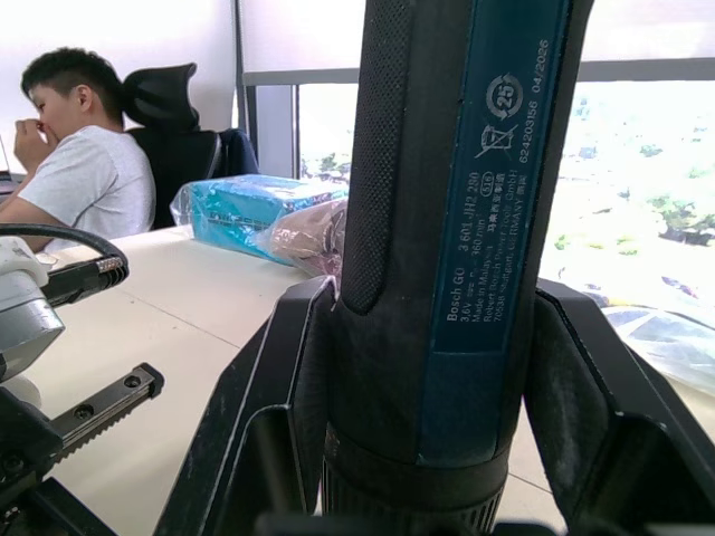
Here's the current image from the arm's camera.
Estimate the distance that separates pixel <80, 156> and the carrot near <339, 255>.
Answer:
Not visible
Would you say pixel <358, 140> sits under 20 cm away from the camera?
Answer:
Yep
